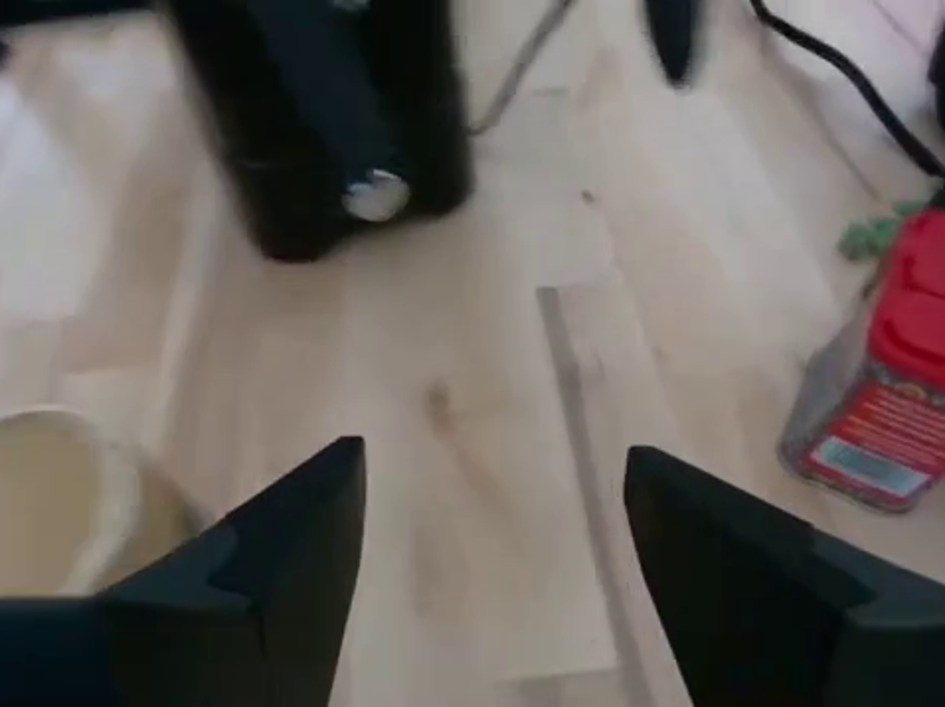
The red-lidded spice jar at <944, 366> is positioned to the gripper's right.
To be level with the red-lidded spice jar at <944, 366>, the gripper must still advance 7 cm.
